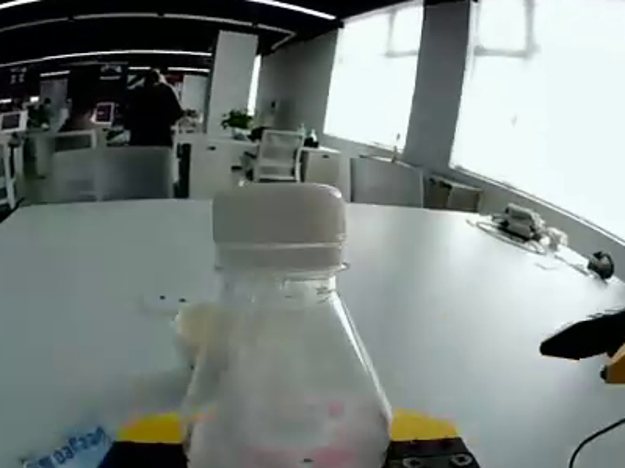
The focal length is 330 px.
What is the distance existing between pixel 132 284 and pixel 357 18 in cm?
455.4

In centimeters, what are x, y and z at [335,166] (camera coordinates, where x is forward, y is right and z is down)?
(351.3, 25.5, -72.4)

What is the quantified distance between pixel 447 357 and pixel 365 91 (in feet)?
12.630

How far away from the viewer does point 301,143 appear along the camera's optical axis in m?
3.378

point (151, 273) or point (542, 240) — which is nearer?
point (151, 273)

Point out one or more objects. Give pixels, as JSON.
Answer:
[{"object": "water bottle", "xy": [282, 435]}]

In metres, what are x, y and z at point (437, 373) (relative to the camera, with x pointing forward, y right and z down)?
(0.394, 0.171, 0.181)

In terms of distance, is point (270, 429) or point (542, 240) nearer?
point (270, 429)

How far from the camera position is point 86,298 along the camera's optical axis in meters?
0.410

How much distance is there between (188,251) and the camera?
2.055 ft

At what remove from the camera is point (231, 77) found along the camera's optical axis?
5.038 meters

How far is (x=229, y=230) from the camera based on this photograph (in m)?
0.067

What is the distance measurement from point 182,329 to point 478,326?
49.1 centimetres

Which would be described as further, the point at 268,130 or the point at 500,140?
the point at 268,130

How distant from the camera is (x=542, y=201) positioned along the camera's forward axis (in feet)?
6.356

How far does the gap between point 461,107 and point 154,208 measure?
262.6 centimetres

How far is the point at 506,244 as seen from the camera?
112.1cm

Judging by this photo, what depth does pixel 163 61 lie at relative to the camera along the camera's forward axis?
4.788 metres
